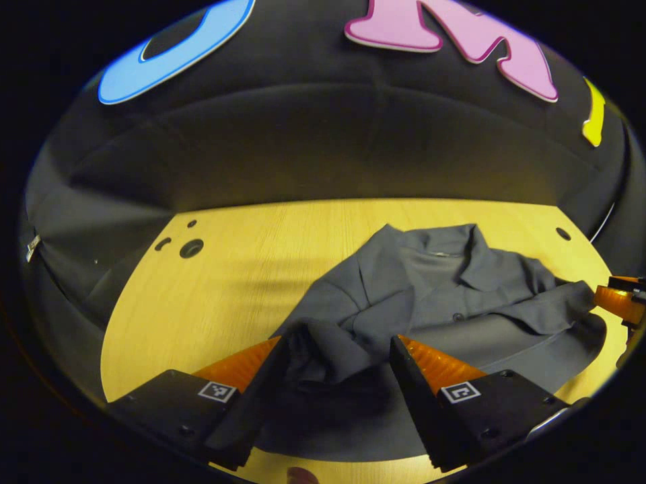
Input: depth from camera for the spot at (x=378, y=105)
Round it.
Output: approximately 8 inches
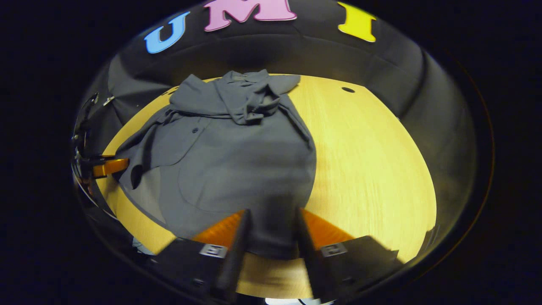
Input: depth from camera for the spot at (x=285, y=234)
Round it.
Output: approximately 5 inches
